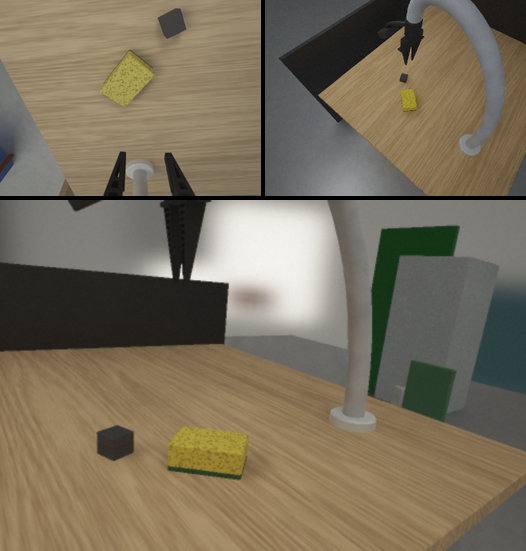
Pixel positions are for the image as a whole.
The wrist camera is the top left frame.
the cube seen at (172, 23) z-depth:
25.3 cm
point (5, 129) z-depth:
134.9 cm
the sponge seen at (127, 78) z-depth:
30.1 cm
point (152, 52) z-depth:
31.3 cm
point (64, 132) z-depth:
43.3 cm
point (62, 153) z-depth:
47.9 cm
